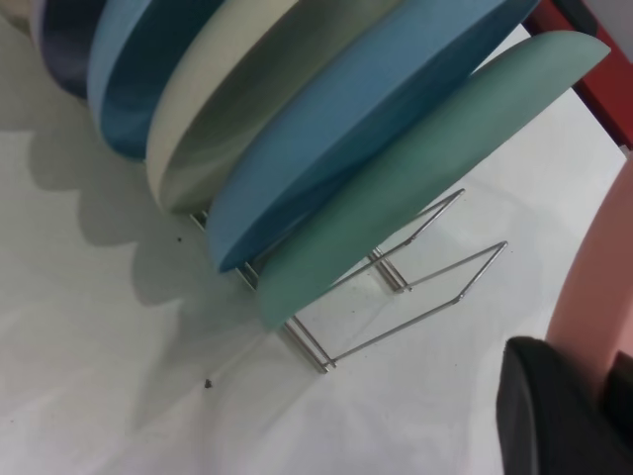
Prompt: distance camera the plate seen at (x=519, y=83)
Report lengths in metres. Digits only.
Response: 0.194

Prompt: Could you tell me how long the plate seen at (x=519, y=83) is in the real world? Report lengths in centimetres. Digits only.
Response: 15.8

